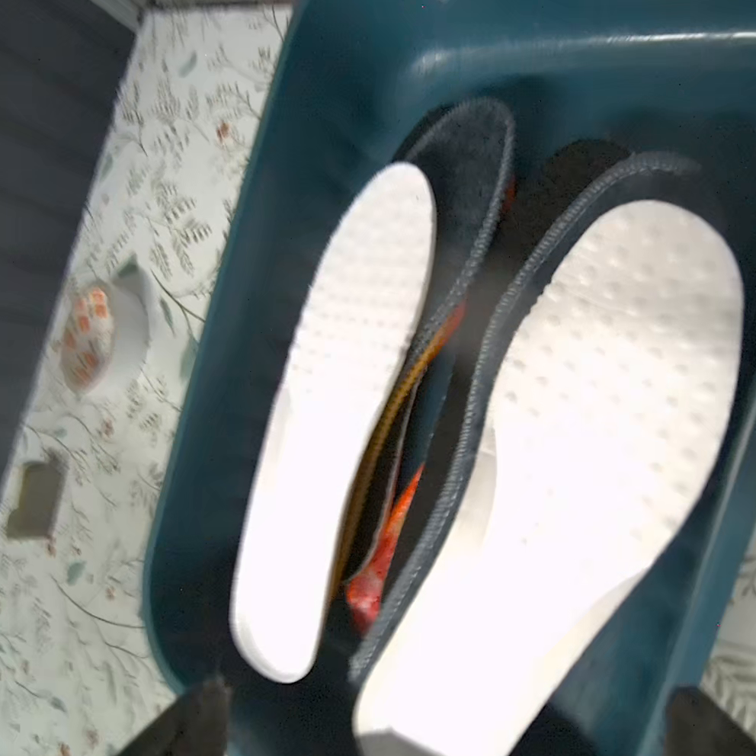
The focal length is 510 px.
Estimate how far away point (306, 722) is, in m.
0.244
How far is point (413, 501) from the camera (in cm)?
23.5
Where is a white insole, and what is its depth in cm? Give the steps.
Pixel: (366, 293)
Opposite edges: (252, 665), (406, 164)
Size in the image = √((406 - 252)² + (665 - 164)²) = 524 px
Real size ≈ 23.0 cm
Depth = focal length · real size / size in the image = 510 · 23.0 / 524 = 22.4 cm
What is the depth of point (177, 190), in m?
0.424
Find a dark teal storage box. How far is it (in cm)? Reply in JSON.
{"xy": [742, 71], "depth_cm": 20.1}
